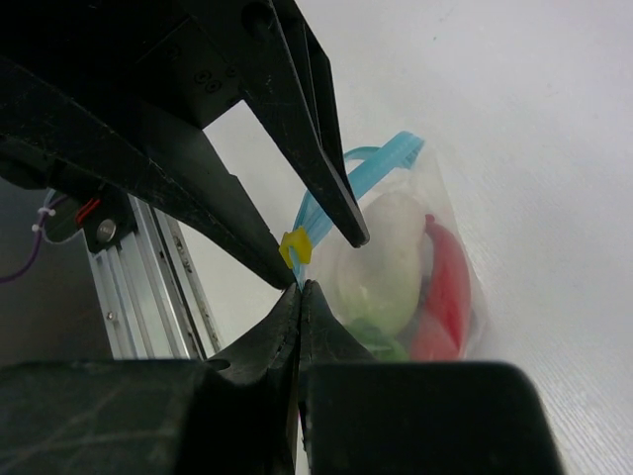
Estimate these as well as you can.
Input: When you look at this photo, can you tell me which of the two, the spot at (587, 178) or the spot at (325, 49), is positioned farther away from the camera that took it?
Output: Probably the spot at (325, 49).
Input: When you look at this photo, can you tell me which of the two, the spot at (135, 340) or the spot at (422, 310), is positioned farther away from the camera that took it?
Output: Probably the spot at (135, 340).
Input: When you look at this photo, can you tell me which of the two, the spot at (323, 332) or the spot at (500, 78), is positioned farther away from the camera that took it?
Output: Probably the spot at (500, 78).
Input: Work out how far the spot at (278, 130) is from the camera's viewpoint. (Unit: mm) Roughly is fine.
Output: Around 113 millimeters.
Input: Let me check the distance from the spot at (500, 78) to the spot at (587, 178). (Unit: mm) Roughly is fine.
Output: About 118 millimeters, straight-line.
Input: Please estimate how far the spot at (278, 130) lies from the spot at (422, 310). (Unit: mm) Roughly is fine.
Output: Close to 181 millimeters.
